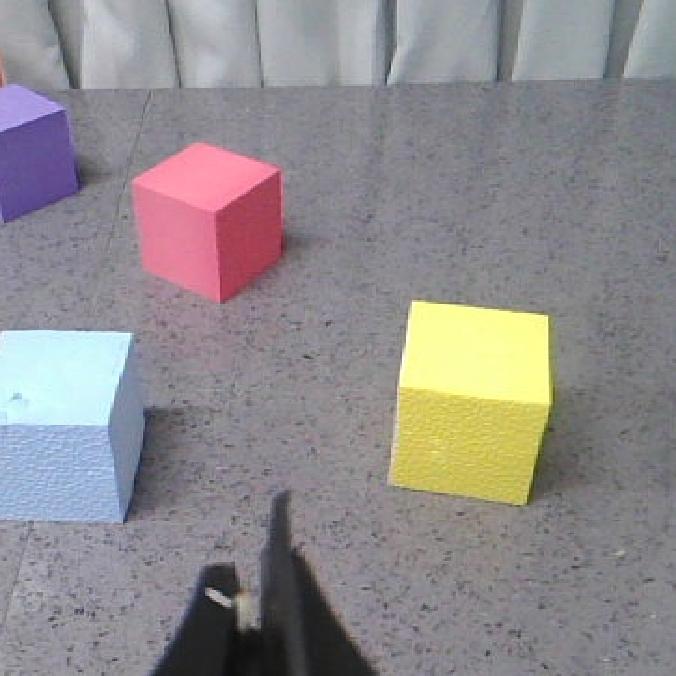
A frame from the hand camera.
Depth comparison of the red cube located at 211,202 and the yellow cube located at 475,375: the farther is the red cube.
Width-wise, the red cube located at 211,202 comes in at 0.082 m.
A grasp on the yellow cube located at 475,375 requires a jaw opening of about 0.059 m.
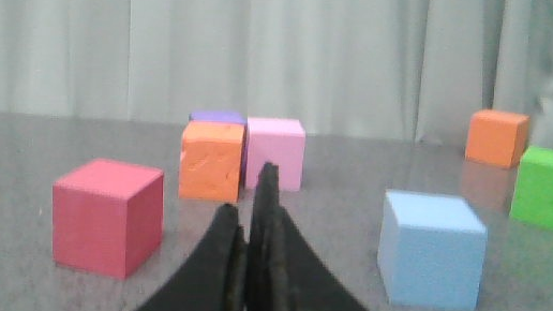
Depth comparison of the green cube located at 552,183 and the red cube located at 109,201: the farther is the green cube.
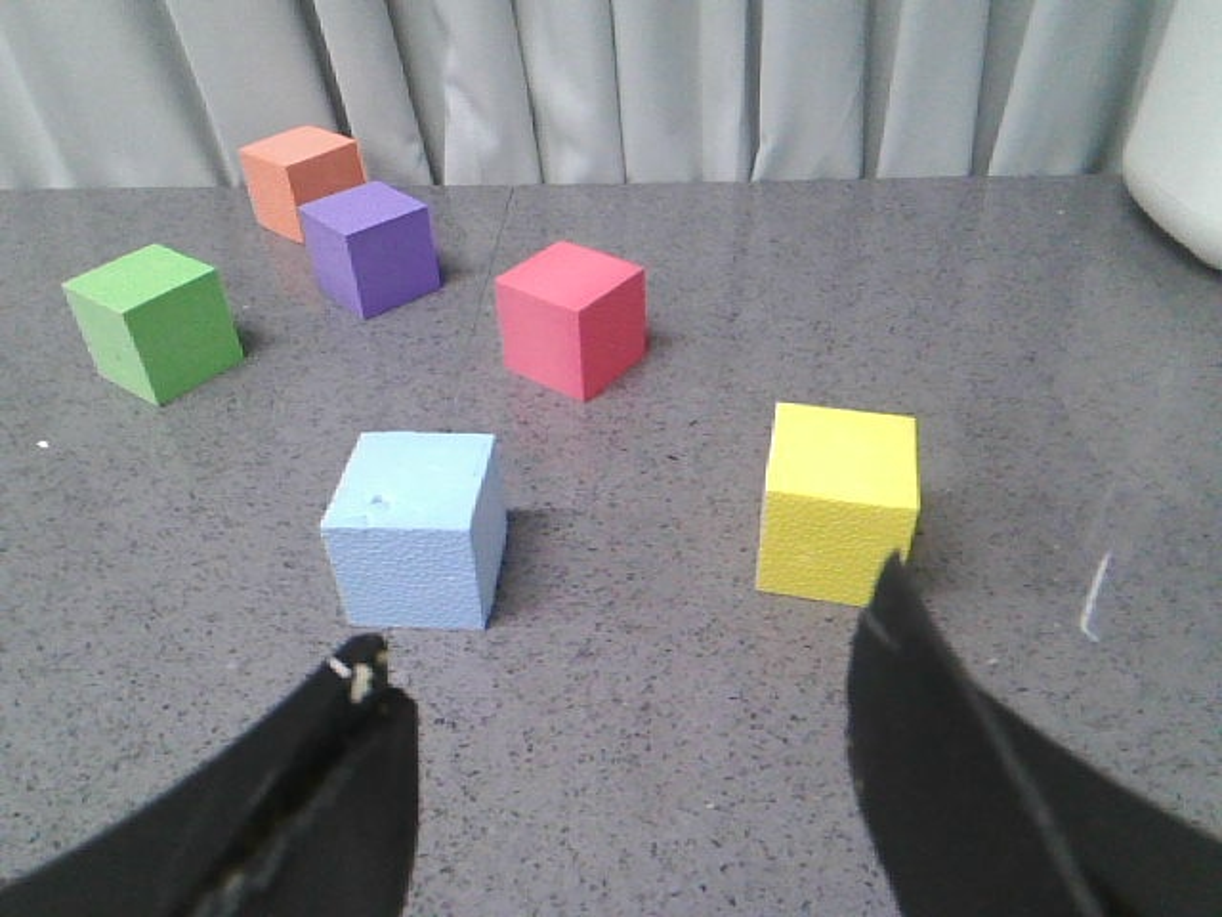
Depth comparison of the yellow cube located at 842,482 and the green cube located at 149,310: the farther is the green cube.
